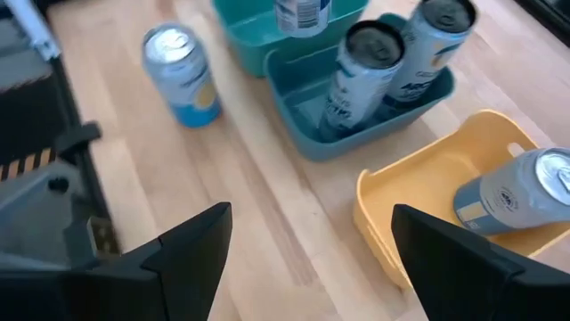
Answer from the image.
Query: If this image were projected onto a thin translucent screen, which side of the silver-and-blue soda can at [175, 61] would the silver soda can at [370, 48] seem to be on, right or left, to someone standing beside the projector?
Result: Right.
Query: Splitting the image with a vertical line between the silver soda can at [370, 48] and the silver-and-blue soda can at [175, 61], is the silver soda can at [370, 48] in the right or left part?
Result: Right.
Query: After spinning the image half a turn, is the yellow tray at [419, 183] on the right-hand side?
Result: No.
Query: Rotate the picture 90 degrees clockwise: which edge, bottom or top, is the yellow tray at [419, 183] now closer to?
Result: Bottom.
